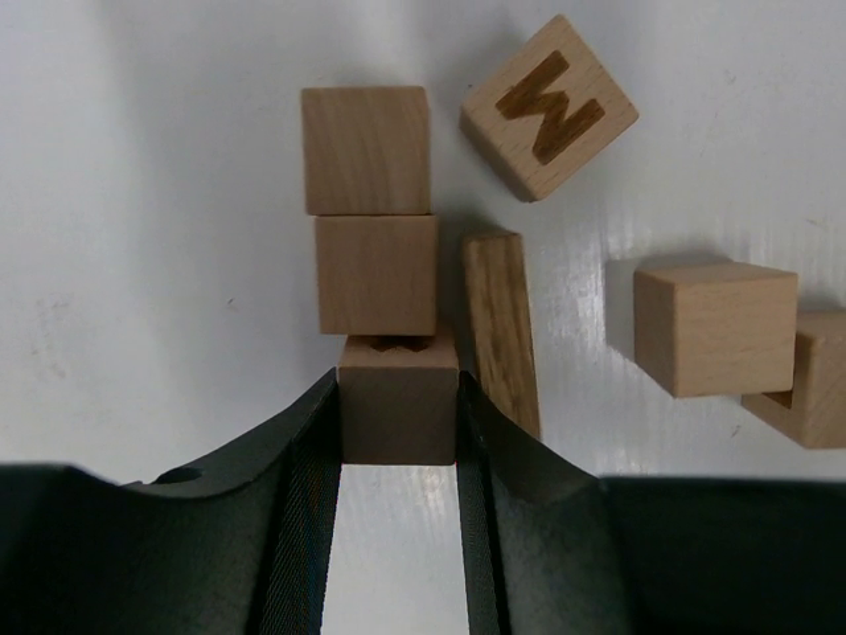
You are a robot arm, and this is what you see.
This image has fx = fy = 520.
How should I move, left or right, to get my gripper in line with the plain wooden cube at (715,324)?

right

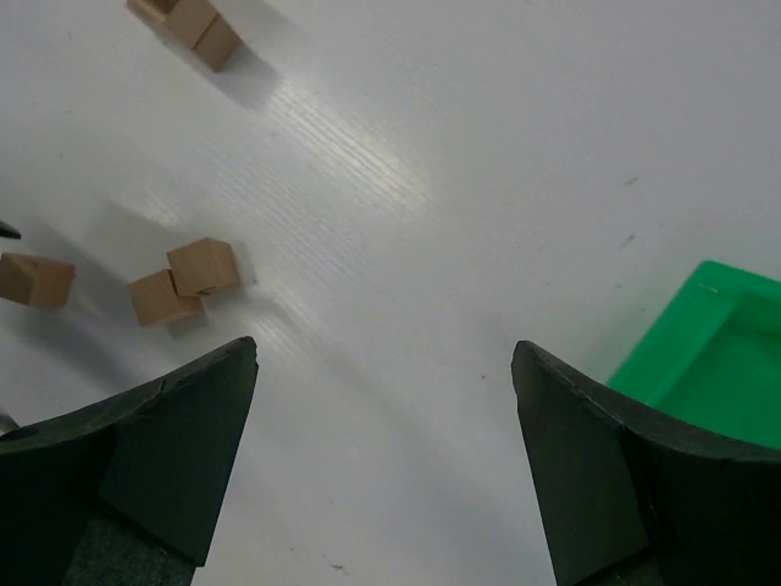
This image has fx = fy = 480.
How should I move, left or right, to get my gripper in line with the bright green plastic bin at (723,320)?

right

